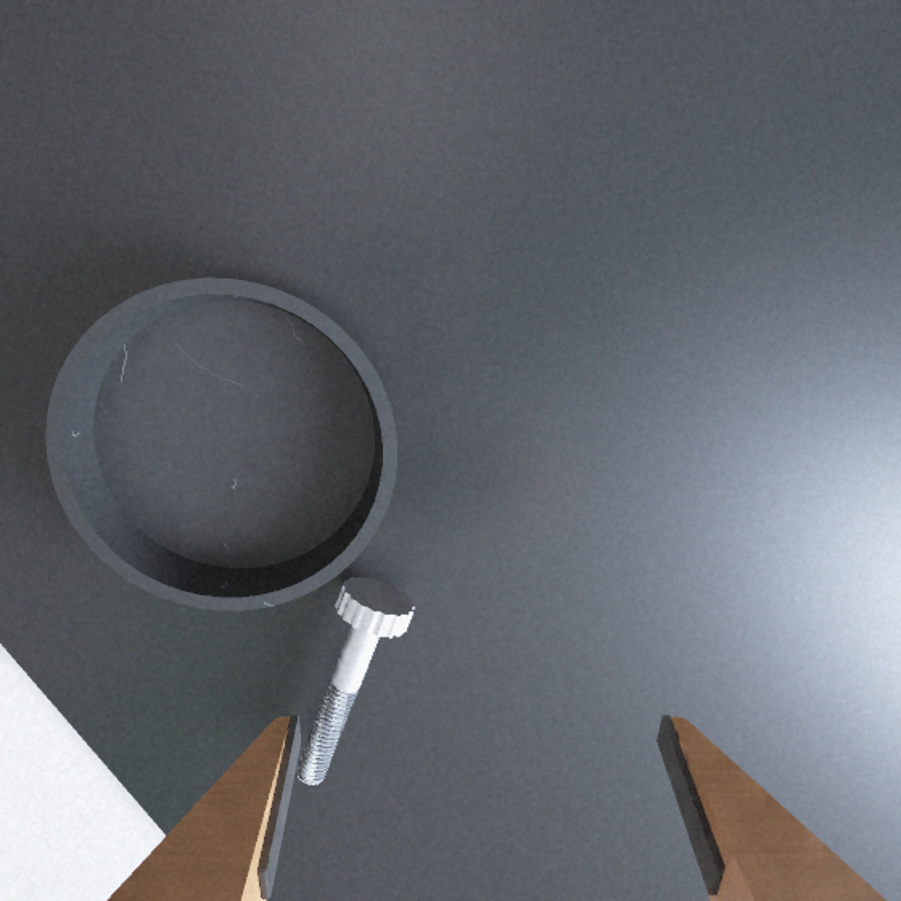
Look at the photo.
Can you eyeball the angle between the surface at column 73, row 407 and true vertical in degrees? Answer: 9°
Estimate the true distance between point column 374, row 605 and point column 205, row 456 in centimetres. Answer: 5.5 centimetres
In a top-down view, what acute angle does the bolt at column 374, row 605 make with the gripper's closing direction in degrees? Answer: 70°
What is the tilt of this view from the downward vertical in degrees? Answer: 15°
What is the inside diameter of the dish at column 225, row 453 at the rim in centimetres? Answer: 7.1 centimetres
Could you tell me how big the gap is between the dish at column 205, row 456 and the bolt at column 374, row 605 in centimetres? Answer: 0.6 centimetres
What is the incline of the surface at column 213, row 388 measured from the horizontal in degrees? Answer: 0°
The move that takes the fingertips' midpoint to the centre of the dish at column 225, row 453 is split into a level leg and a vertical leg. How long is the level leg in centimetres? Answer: 6.5 centimetres
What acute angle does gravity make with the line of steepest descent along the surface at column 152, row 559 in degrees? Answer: 9°
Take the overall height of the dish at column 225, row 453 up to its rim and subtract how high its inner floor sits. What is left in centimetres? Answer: 1.3 centimetres
